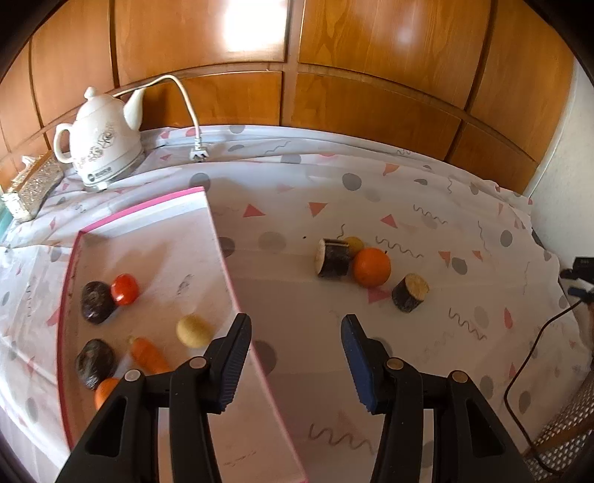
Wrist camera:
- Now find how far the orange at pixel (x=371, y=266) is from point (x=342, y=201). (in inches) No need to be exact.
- 5 inches
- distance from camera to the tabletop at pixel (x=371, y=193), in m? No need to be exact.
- 0.33 metres
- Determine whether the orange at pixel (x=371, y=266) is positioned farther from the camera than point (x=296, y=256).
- No
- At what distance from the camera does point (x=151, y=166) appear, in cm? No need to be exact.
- 33 centimetres
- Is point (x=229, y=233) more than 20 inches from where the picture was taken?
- No
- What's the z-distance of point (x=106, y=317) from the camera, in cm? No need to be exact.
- 16 centimetres
